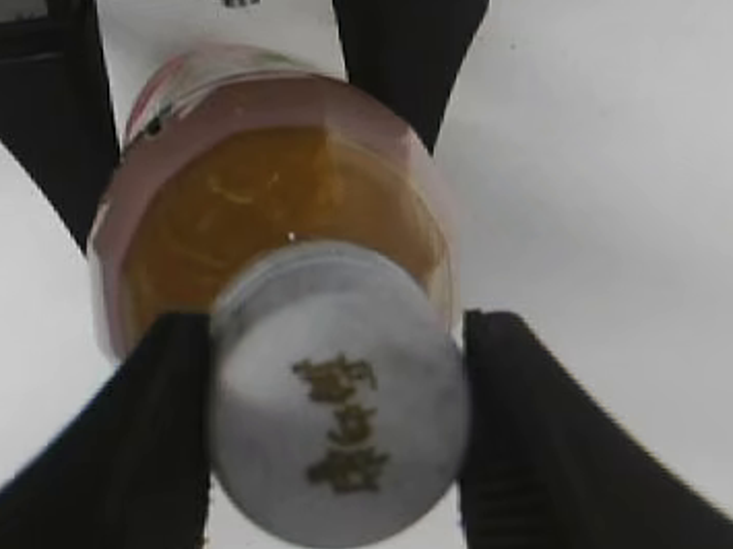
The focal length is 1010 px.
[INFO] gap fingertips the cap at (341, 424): 0.017 m
